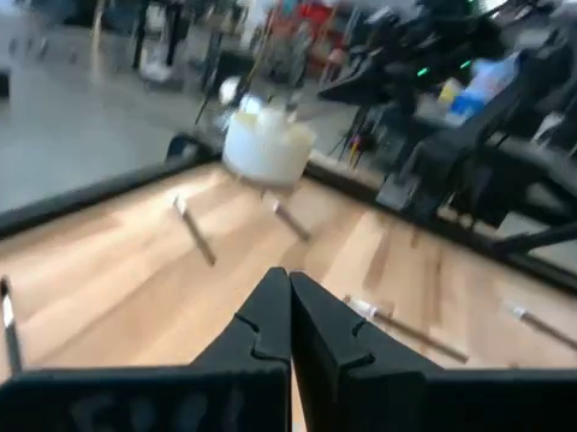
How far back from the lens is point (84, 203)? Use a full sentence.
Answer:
The estimated depth of point (84, 203) from the camera is 14.8 in.
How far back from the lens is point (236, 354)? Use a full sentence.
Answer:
The estimated depth of point (236, 354) from the camera is 2.4 in.
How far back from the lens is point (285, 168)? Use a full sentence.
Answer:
The estimated depth of point (285, 168) from the camera is 20.7 in.
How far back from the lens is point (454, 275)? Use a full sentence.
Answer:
The estimated depth of point (454, 275) from the camera is 17.9 in.
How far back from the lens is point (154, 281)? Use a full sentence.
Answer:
The estimated depth of point (154, 281) from the camera is 12.5 in.
